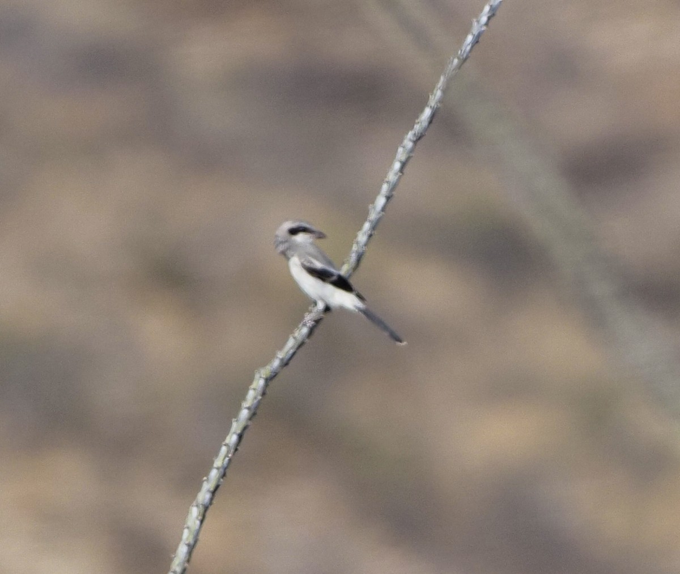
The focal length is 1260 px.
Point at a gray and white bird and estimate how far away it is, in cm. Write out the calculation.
Location: (322, 272)
Endpoints: (278, 228), (399, 343)
Apparent size = sqrt((399 - 278)**2 + (343 - 228)**2) = 167 px
Actual size ~ 20.0 cm
Distance from the camera = focal length * actual size / apparent size = 1260 * 20.0 / 167 = 150.9 cm
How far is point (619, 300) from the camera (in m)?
0.660
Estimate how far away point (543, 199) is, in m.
0.669
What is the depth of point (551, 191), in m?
0.668
